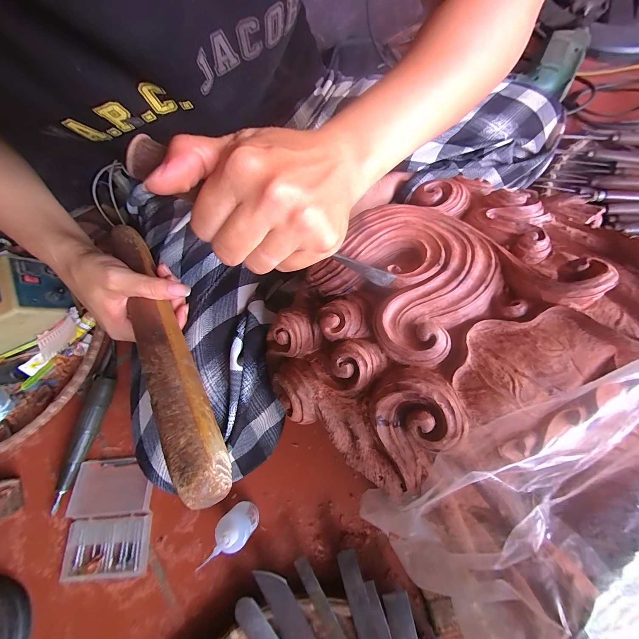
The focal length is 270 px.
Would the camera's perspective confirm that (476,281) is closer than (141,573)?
Yes

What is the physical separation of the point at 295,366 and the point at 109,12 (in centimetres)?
23.5

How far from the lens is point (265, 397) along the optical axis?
0.278 meters

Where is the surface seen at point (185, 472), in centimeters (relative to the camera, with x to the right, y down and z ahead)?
(-8.0, 9.1, 16.0)

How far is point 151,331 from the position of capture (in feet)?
0.725

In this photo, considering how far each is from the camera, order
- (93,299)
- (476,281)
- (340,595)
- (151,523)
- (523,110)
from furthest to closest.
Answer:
(523,110), (151,523), (340,595), (93,299), (476,281)

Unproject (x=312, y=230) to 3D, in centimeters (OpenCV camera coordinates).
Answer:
(-0.3, -4.7, 14.2)

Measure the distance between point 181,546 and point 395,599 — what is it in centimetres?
24.7

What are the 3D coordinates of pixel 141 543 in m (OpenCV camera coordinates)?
(-0.214, 0.269, 0.325)

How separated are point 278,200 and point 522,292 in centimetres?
16.5

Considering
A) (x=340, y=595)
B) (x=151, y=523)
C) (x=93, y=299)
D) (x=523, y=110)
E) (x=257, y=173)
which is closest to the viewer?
(x=257, y=173)

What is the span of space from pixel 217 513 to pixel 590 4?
1181 millimetres

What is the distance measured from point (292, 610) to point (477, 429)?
0.965 feet

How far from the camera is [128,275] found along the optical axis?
232 mm

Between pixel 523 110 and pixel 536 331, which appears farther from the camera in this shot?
pixel 523 110

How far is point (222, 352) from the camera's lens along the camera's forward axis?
26.5 centimetres

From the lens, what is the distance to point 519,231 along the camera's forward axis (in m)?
0.206

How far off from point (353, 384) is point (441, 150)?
0.371 meters

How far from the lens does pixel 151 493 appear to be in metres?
0.337

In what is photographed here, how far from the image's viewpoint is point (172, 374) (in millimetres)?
198

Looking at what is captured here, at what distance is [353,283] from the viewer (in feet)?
0.710

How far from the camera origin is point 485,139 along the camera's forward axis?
0.376 meters

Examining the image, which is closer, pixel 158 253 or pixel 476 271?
pixel 476 271
